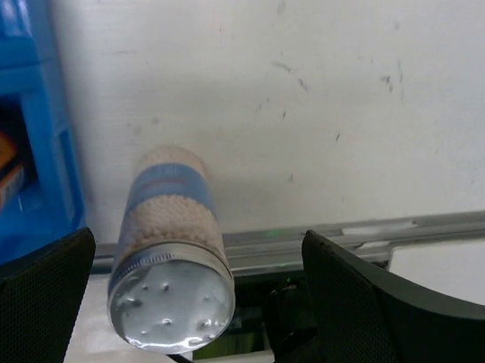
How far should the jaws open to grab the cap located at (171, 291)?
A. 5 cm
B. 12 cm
A
